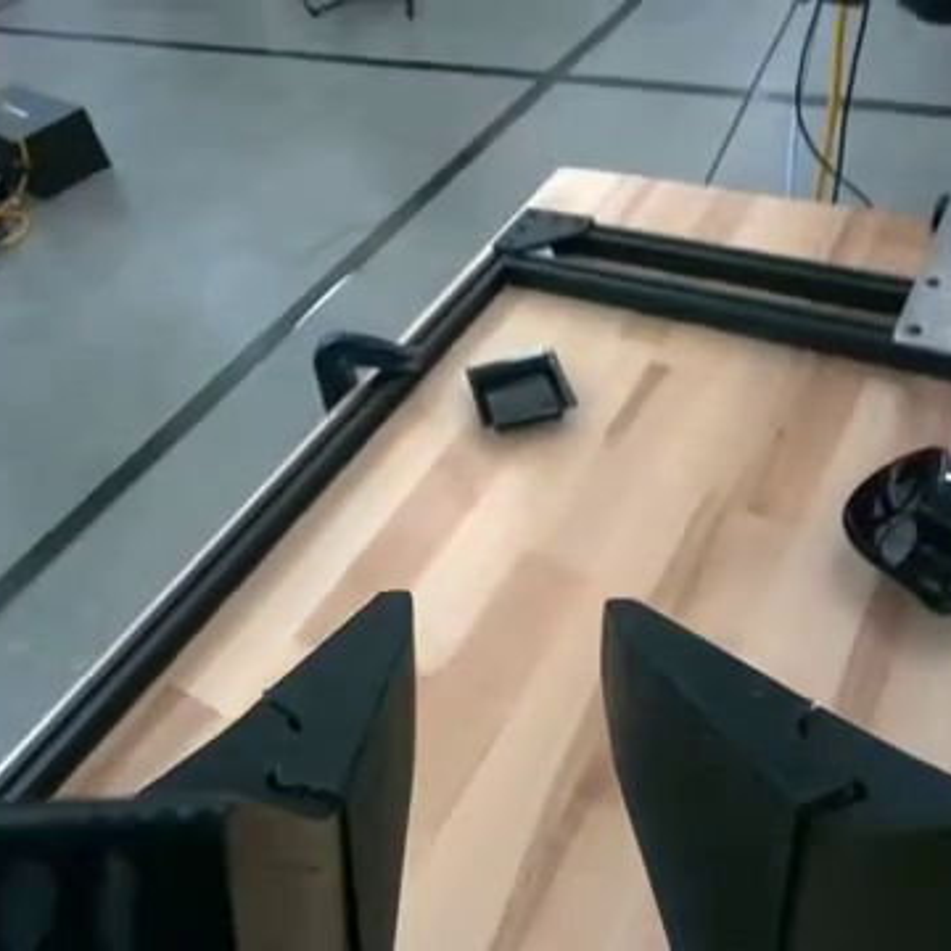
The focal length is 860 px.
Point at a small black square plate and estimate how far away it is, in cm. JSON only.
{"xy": [521, 392], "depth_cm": 57.0}
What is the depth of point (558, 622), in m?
0.456
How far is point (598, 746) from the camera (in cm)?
40.6
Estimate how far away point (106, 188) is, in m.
2.988
